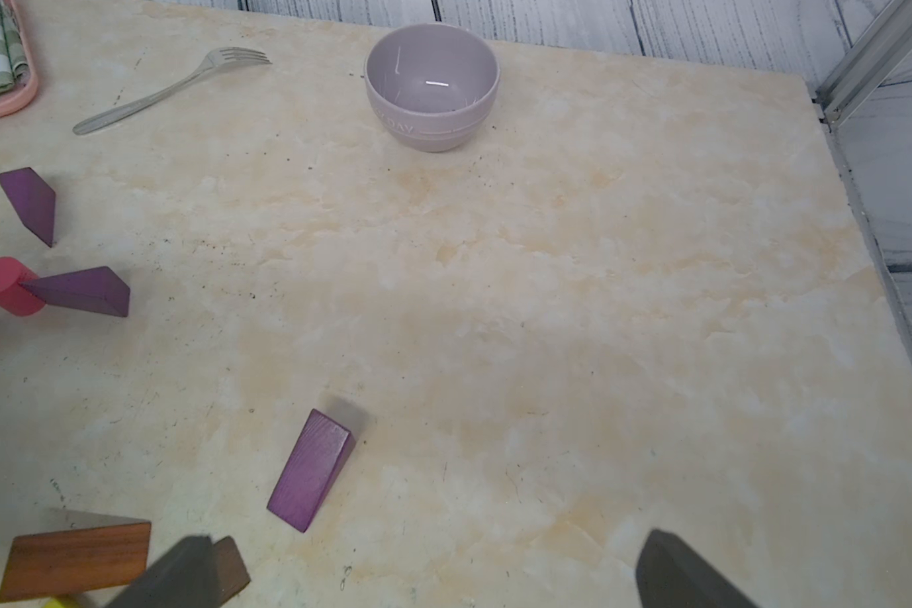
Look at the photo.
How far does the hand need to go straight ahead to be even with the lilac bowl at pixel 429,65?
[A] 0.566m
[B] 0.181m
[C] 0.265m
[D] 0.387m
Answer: [D] 0.387m
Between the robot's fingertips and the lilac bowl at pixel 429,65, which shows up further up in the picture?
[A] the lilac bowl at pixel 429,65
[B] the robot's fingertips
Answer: [A] the lilac bowl at pixel 429,65
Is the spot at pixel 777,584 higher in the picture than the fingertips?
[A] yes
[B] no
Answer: [B] no
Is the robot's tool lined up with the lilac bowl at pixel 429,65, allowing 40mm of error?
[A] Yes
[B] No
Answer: [B] No
